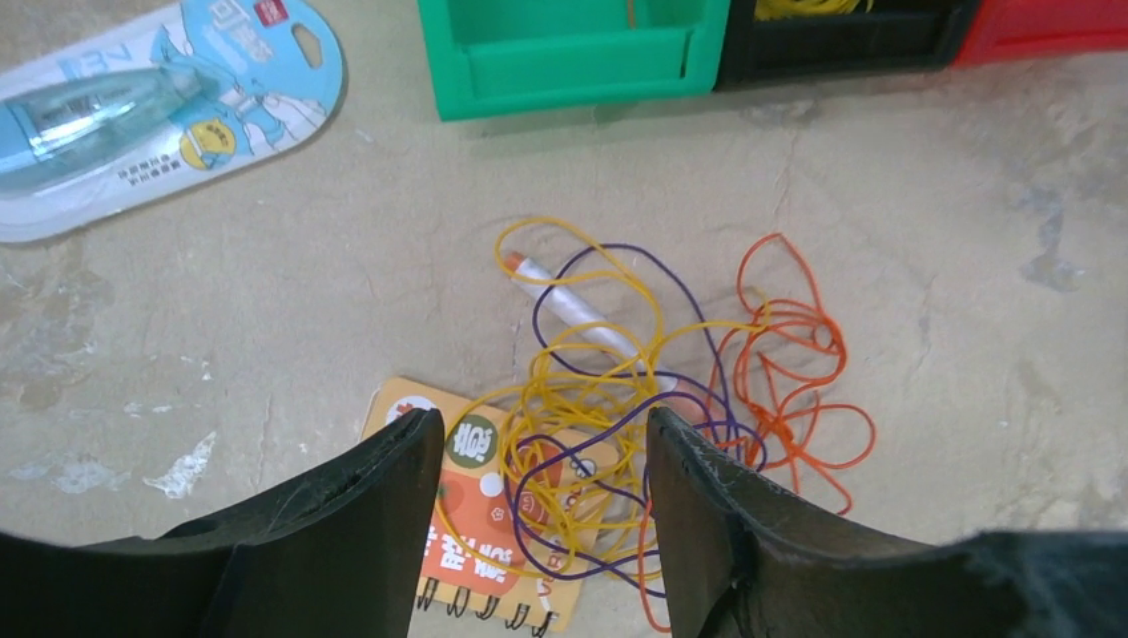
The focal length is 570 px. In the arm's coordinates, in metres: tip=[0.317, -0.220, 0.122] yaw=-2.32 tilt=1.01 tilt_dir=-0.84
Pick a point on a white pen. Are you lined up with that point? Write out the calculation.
White pen: at (575, 303)
Where the gripper would land if it went straight down: (521, 421)
Gap right in the image ≈ 0.023 m
Gap up in the image ≈ 0.052 m
Image right, in the arm's axes = (cos(yaw), sin(yaw)) = (cos(-2.32), sin(-2.32)) = (-0.681, -0.732)
Image up, in the arm's axes = (-sin(yaw), cos(yaw)) = (0.732, -0.681)
Move = gap right × image right + gap up × image up = 0.023 × (-0.681, -0.732) + 0.052 × (0.732, -0.681) = (0.022, -0.052) m
Goal = tip + move = (0.317, -0.220) + (0.022, -0.052) = (0.339, -0.272) m
Length of the move = √(0.022² + (-0.052)²) = 0.056 m
Lined up (within 0.02 m)? 0.056 ≥ 0.02, so no
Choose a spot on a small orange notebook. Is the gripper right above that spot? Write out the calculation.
Small orange notebook: at (471, 527)
Where the gripper would land if it went straight down: (521, 421)
Gap right in the image ≈ -0.019 m
Gap up in the image ≈ -0.042 m
Image right, in the arm's axes = (cos(yaw), sin(yaw)) = (cos(-2.32), sin(-2.32)) = (-0.681, -0.732)
Image up, in the arm's axes = (-sin(yaw), cos(yaw)) = (0.732, -0.681)
Move = gap right × image right + gap up × image up = -0.019 × (-0.681, -0.732) + (-0.042) × (0.732, -0.681) = (-0.018, 0.043) m
Goal = tip + move = (0.317, -0.220) + (-0.018, 0.043) = (0.299, -0.177) m
Length of the move = √((-0.018)² + 0.043²) = 0.047 m
Lined up (within 0.02 m)? 0.047 ≥ 0.02, so no
